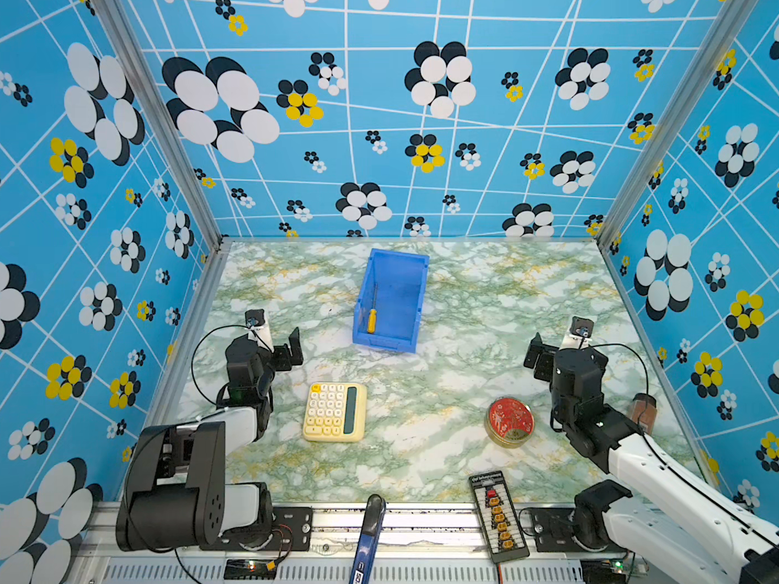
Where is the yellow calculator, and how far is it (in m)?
(337, 412), 0.873 m
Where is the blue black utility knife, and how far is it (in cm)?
(377, 505), 73.2 cm
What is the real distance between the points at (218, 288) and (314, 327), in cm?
30.7
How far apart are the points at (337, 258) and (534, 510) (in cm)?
77.5
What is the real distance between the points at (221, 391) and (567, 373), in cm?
57.6
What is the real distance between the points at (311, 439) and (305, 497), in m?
0.107
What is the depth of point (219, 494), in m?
0.467
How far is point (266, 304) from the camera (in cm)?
108.8
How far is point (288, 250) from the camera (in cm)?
120.9
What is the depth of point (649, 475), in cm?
52.5
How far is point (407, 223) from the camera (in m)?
1.232
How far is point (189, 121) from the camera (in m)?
0.971
